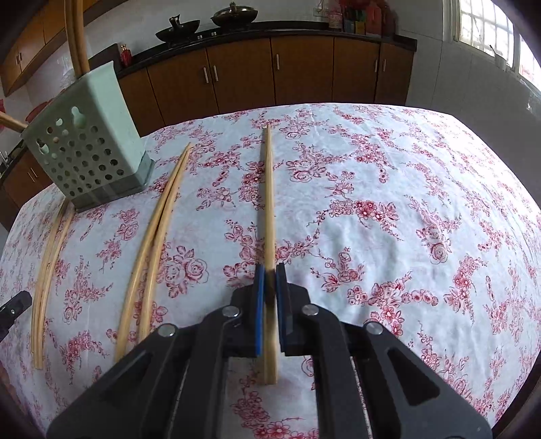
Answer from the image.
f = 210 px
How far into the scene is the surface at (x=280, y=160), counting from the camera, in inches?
8.0
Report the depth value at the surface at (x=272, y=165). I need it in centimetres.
20.0
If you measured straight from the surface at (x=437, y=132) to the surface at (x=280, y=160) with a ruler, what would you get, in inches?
11.9
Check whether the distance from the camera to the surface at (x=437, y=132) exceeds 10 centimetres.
yes
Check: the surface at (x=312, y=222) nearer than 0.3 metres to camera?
yes
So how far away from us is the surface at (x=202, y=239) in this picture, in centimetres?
15.1
